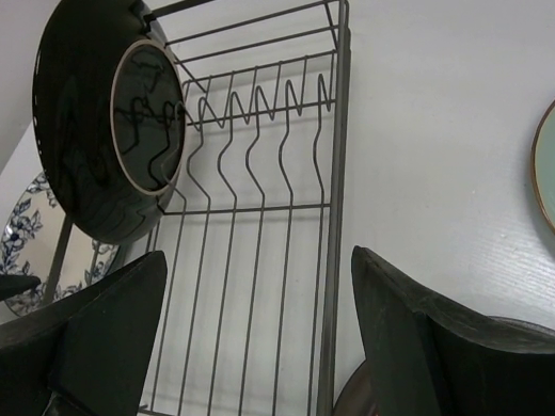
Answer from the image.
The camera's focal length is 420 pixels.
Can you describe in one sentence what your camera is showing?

A wire dish rack stands on a white surface with a glossy black dish and a floral-patterned plate at its left, while parts of other dishes show at the right and my two dark gripper fingers are at the bottom.

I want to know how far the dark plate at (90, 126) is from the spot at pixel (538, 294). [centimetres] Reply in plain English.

approx 35 centimeters

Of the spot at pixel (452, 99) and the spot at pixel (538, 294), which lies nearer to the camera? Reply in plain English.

The spot at pixel (538, 294) is nearer.

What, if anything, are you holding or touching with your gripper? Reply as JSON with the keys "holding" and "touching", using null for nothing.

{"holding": null, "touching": null}

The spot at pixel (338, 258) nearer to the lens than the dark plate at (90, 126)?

no

